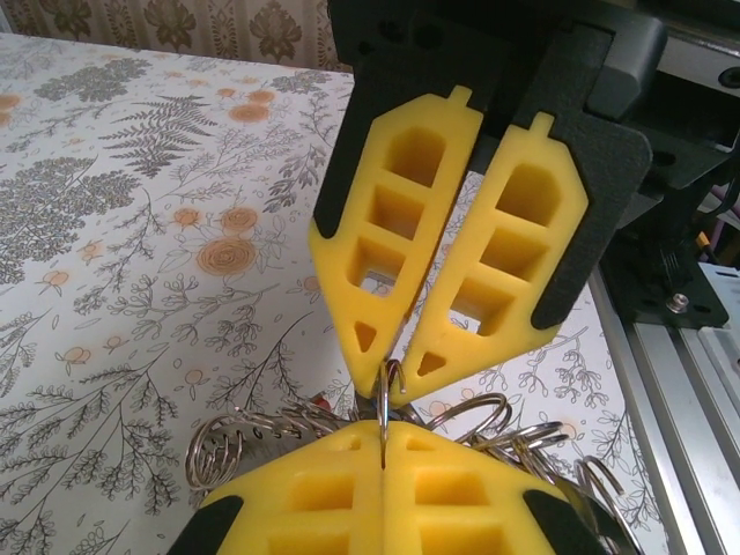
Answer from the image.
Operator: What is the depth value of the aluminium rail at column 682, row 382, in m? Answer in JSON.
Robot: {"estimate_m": 0.266}
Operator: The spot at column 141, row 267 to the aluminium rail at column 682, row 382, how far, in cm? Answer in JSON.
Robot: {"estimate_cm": 34.8}
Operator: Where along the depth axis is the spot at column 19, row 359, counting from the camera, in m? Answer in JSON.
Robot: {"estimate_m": 0.244}
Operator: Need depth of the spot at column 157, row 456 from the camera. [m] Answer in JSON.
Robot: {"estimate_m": 0.213}
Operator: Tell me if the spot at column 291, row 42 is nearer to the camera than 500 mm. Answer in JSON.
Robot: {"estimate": false}
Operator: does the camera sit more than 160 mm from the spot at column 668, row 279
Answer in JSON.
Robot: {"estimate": true}
